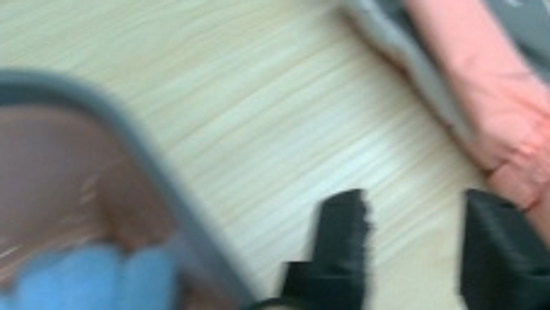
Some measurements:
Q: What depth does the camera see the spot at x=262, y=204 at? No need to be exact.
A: Around 24 centimeters.
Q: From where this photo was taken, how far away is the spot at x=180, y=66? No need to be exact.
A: Around 28 centimeters.
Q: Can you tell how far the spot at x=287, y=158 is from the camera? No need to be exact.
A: Around 25 centimeters.
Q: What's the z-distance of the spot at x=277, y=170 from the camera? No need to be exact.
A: Around 25 centimeters.
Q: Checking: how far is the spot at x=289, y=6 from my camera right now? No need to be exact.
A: Around 30 centimeters.
